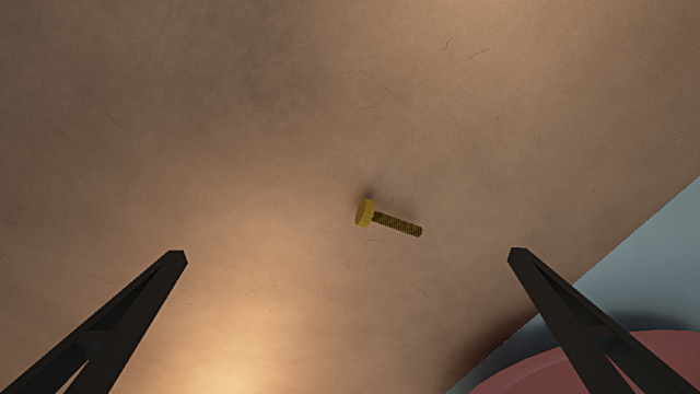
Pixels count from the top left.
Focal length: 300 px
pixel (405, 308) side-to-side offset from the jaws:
right 3 centimetres
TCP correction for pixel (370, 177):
right 1 centimetre; up 1 centimetre
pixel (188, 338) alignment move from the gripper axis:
left 9 centimetres; down 10 centimetres
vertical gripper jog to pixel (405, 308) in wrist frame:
down 7 centimetres
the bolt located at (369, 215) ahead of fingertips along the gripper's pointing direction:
3 centimetres
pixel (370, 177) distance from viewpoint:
13 centimetres
